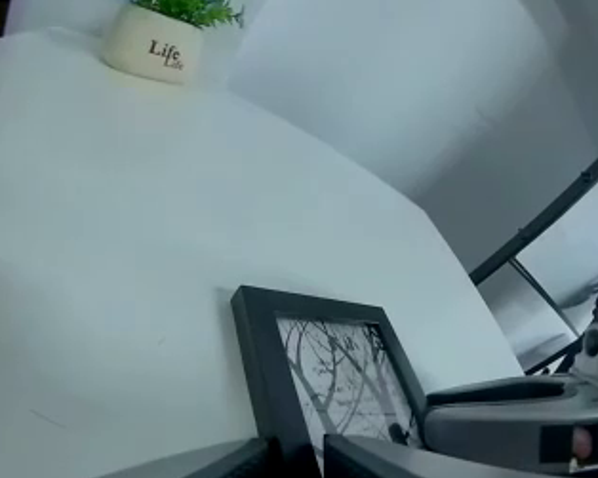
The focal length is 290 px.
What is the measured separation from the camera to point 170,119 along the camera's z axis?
265 millimetres

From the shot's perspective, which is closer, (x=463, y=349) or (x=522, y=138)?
(x=463, y=349)

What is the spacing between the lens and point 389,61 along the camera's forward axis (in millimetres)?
640

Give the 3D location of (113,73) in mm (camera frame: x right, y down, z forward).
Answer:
(-204, -196, 280)

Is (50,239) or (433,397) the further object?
(433,397)

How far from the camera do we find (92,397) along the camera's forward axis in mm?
77

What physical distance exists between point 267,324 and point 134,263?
0.072 metres

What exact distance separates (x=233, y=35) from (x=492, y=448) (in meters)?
0.515

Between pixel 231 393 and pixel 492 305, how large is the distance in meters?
1.602

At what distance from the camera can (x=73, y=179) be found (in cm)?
14.3

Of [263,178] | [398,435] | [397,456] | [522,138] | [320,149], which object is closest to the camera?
[397,456]

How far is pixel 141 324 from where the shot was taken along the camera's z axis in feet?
0.358

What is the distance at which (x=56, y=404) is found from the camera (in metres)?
0.068

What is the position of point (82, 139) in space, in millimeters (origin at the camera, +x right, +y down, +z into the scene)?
(-148, -75, 172)

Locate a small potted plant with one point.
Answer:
[172,6]

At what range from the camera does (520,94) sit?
0.688 meters

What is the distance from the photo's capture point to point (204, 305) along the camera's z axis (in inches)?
5.31
